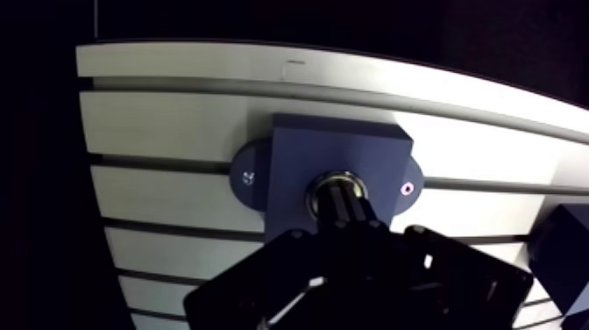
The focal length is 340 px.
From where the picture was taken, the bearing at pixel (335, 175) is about 17.3 cm away.
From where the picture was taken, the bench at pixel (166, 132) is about 18.8 cm away.
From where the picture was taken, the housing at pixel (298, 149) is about 16.9 cm away.
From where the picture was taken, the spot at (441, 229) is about 22.7 cm away.
